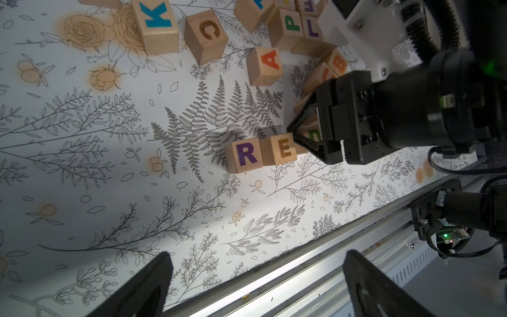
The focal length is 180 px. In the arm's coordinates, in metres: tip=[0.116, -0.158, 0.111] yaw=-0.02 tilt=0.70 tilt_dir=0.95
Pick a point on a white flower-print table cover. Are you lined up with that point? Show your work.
White flower-print table cover: at (118, 122)
Where the gripper would land if lowered straight down: (214, 217)
Gap right in the picture ≈ -0.087 m
Gap up in the picture ≈ 0.085 m
Picture right, in the arm's axes = (cos(yaw), sin(yaw)) = (cos(-0.02), sin(-0.02)) = (1.000, -0.020)
Picture up, in the arm's axes = (-sin(yaw), cos(yaw)) = (0.020, 1.000)
Move = gap right × picture right + gap up × picture up = -0.087 × (1.000, -0.020) + 0.085 × (0.020, 1.000) = (-0.085, 0.087) m
New position = tip + move = (0.116, -0.158) + (-0.085, 0.087) = (0.031, -0.071) m
Distance to move = √((-0.085)² + 0.087²) = 0.122 m
Lined up (within 0.02 m)? 0.122 ≥ 0.02, so no
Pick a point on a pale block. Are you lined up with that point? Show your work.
Pale block: at (243, 156)
Where the gripper would land if lowered straight down: (214, 217)
Gap right in the picture ≈ 0.021 m
Gap up in the picture ≈ 0.057 m
Picture right, in the arm's axes = (cos(yaw), sin(yaw)) = (cos(-0.02), sin(-0.02)) = (1.000, -0.020)
Picture up, in the arm's axes = (-sin(yaw), cos(yaw)) = (0.020, 1.000)
Move = gap right × picture right + gap up × picture up = 0.021 × (1.000, -0.020) + 0.057 × (0.020, 1.000) = (0.022, 0.057) m
New position = tip + move = (0.116, -0.158) + (0.022, 0.057) = (0.138, -0.101) m
Distance to move = √(0.022² + 0.057²) = 0.061 m
Lined up (within 0.02 m)? 0.061 ≥ 0.02, so no
